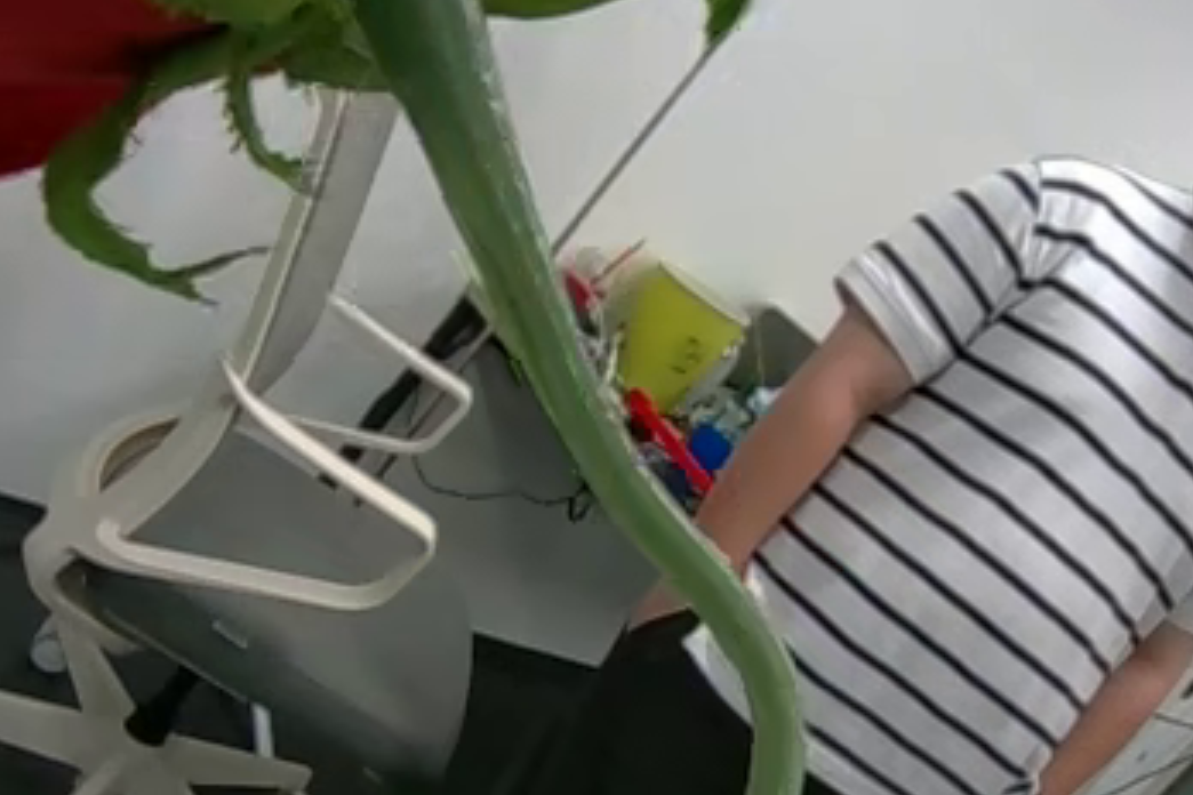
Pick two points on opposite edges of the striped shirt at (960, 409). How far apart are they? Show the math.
Physical size ≈ 41.6 cm
Opposite edges: (847, 274), (1146, 631)
Size in the image = √((1146 - 847)² + (631 - 274)²) = 466 px
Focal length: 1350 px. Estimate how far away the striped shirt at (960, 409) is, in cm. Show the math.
Distance from the camera = focal length · physical size / size in the image = 1350 · 41.6 / 466 = 120.5 cm
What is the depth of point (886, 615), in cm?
114.8
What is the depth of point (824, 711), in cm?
117.6
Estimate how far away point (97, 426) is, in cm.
209.3
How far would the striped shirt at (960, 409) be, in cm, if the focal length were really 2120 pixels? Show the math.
Distance from the camera = focal length · physical size / size in the image = 2120 · 41.6 / 466 = 189.3 cm
